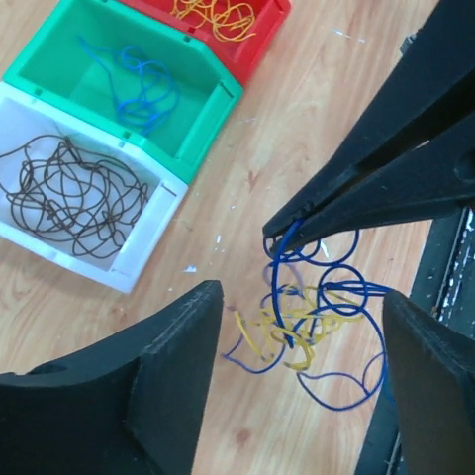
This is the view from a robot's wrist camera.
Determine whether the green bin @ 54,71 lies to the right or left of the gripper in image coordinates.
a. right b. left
b. left
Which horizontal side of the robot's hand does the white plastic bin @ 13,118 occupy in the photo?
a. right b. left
b. left
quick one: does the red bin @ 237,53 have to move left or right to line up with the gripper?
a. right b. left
a. right
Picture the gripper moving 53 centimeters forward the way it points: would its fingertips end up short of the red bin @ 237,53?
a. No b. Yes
a. No
